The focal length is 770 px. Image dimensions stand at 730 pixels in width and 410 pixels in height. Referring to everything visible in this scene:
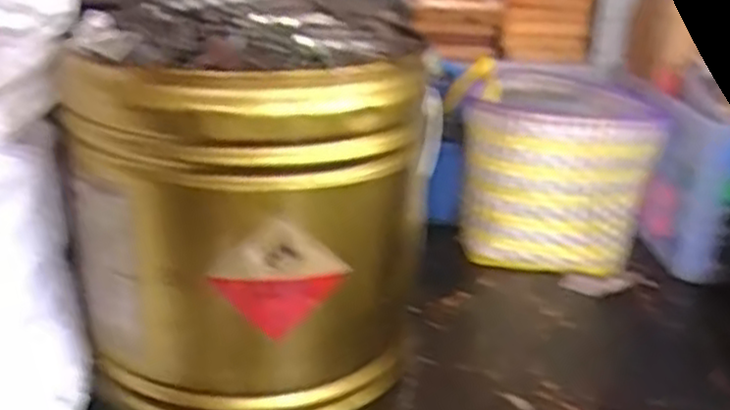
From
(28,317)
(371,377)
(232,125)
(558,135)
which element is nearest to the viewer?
(232,125)

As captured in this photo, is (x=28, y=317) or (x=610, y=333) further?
(x=610, y=333)

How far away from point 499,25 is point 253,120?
1.156 meters

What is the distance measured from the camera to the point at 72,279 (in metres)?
0.857

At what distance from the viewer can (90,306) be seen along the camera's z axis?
2.615 feet

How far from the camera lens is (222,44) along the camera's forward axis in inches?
26.14

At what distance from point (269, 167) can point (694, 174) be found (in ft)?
2.938

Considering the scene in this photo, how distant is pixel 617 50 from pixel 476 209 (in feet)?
2.176

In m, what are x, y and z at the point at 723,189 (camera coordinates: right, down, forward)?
(0.602, -0.026, 1.287)

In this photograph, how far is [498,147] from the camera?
1.272 metres

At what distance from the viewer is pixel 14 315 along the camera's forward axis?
722 mm

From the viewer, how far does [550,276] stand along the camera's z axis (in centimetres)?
135.3

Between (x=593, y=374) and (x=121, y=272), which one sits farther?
(x=593, y=374)

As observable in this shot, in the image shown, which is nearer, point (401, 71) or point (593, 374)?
point (401, 71)

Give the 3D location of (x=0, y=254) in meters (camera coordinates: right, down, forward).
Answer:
(-0.339, 0.046, 0.712)

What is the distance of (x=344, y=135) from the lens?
2.327 feet

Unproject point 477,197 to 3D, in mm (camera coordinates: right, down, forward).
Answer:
(196, -13, 1336)

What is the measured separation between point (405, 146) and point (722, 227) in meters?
0.793

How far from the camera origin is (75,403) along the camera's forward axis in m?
0.792

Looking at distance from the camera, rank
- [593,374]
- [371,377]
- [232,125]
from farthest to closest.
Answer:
[593,374] → [371,377] → [232,125]

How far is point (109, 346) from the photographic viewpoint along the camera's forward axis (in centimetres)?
80.6

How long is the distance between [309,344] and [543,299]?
1.971 ft

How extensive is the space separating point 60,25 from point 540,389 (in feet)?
2.432
